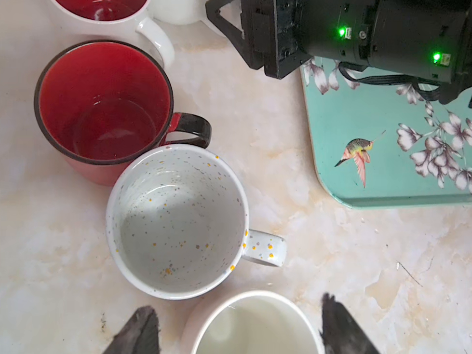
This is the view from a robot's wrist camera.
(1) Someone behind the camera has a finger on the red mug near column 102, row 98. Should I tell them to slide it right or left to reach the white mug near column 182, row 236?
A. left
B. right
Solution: B.
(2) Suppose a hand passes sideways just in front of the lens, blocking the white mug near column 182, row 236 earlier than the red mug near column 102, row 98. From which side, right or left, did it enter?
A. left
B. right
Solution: B.
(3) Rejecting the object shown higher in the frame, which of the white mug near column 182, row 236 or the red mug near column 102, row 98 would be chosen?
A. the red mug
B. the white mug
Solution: B.
